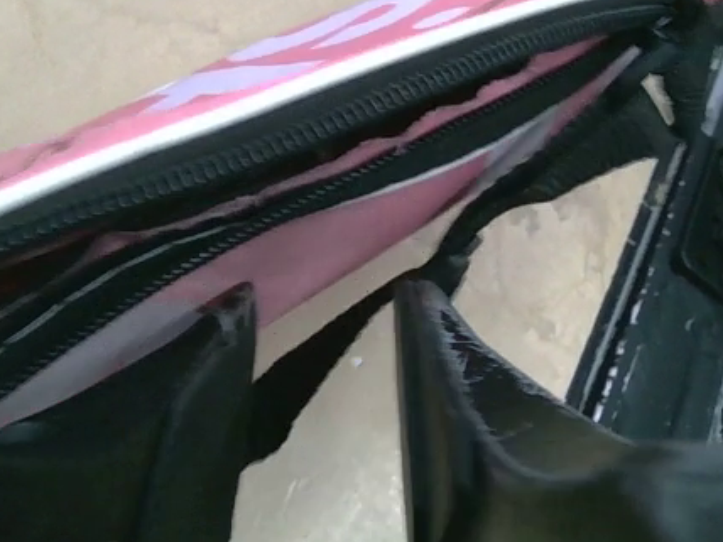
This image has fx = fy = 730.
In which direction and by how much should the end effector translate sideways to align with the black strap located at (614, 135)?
Right: 0.055 m.
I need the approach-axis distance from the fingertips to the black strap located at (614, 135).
Around 0.023 m.
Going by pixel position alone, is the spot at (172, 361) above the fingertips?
No.
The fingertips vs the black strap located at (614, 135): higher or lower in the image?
Lower.
